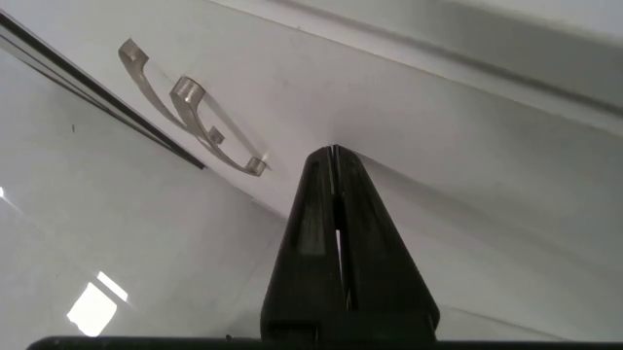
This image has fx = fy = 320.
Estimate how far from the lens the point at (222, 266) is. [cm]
91.2 centimeters.
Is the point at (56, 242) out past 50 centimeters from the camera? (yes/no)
Yes.
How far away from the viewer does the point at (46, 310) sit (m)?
0.958 meters.
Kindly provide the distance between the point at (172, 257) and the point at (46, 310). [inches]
16.7 inches.
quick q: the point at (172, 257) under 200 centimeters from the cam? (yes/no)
Yes.
